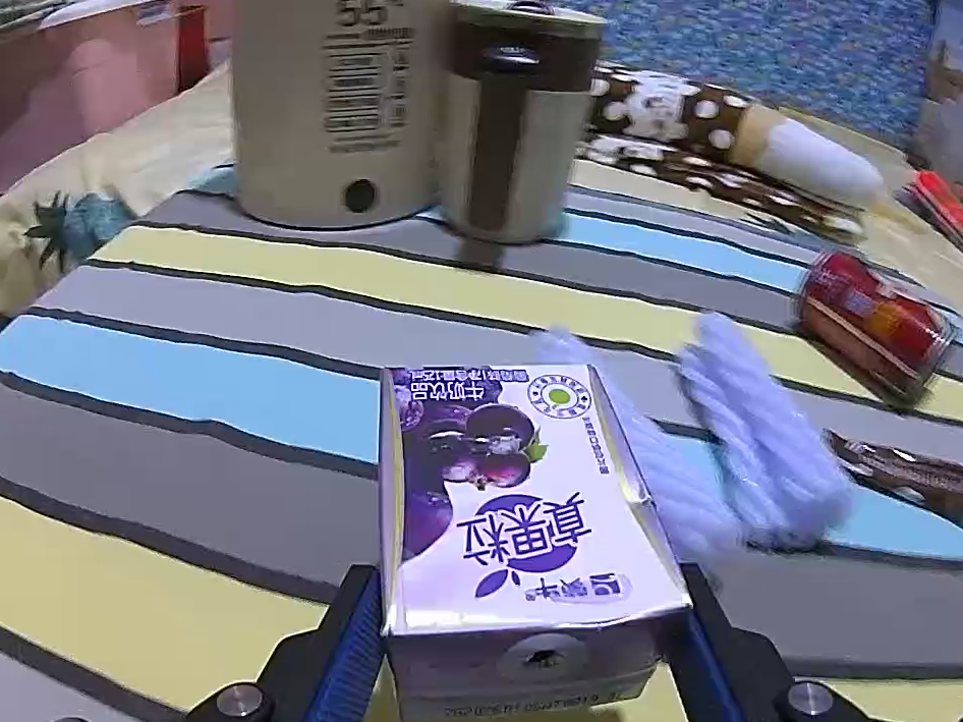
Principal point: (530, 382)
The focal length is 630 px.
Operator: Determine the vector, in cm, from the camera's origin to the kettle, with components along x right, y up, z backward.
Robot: -9.7, 18.6, -27.3
